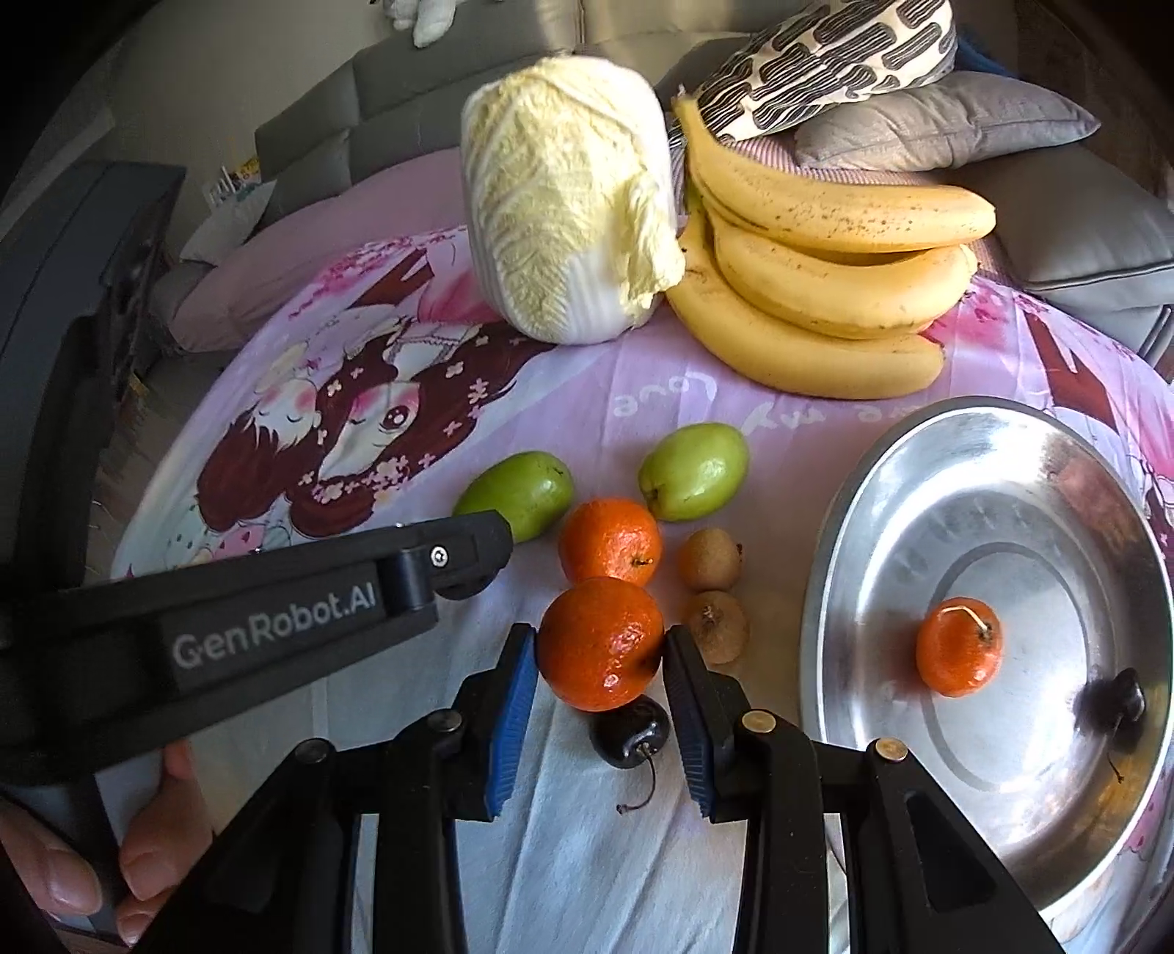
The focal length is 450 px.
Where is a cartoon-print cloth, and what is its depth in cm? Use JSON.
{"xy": [385, 385], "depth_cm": 28.0}
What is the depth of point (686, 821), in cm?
12.9
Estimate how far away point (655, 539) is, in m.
0.165
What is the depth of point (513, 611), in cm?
18.3
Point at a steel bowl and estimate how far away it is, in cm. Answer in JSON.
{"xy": [980, 498], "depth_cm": 15.6}
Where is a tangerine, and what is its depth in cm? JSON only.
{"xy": [601, 637], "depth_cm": 11.0}
